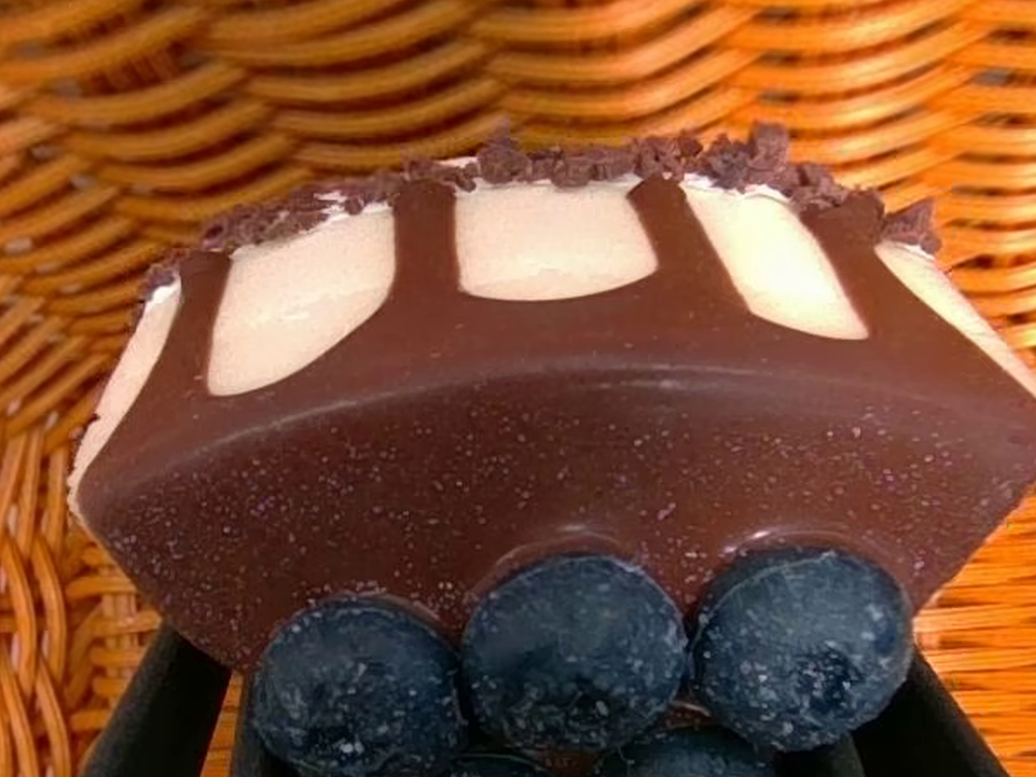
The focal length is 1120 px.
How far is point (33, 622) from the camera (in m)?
0.174
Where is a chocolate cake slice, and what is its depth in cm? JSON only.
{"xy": [573, 428], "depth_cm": 7.2}
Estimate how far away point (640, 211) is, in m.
0.085
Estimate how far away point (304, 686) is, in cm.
7.9
